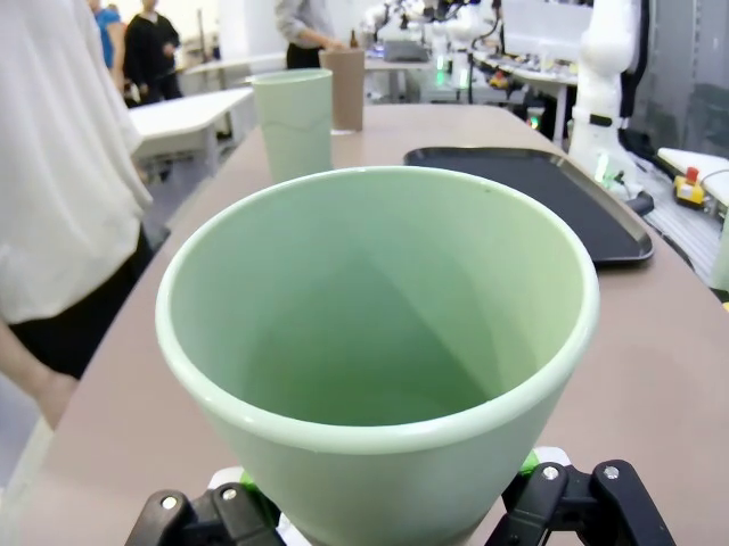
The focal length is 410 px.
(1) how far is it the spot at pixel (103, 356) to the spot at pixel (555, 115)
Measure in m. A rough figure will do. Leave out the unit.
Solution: 2.77
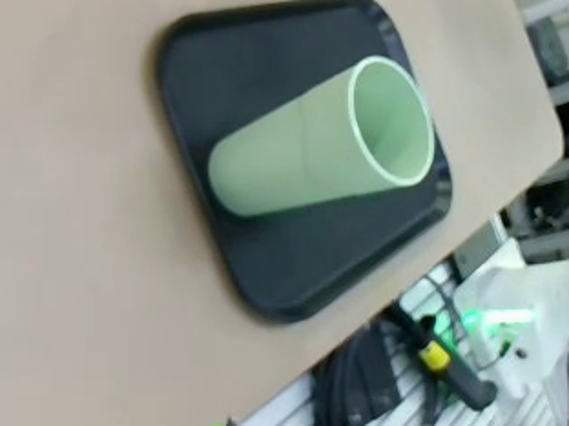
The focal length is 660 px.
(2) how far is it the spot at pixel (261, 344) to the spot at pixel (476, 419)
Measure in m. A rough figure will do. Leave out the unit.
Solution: 0.57
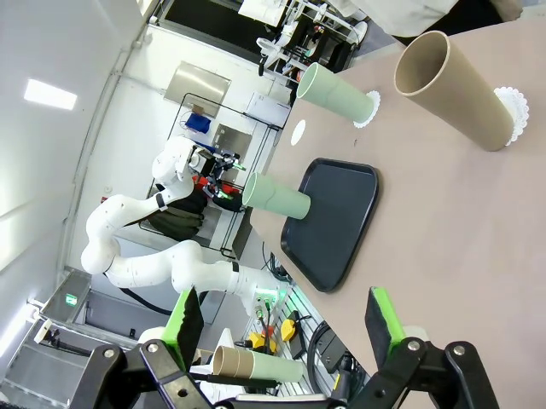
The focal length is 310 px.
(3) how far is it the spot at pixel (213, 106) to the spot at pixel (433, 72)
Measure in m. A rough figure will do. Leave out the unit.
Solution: 4.21
